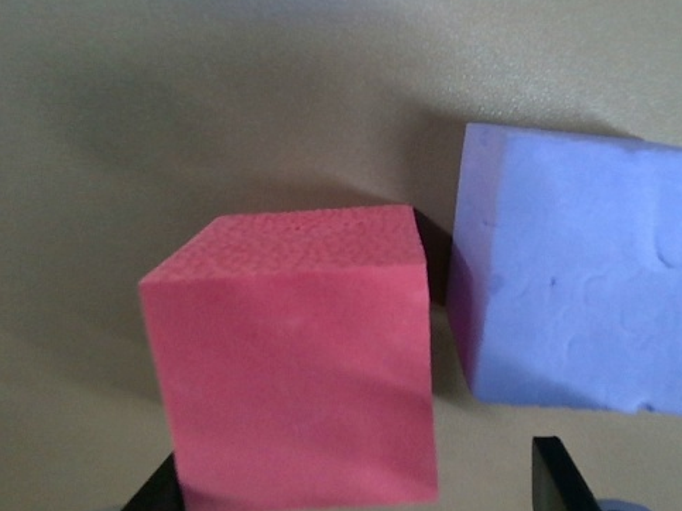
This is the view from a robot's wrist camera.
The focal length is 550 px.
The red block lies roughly 6.9 cm from the fingertips.
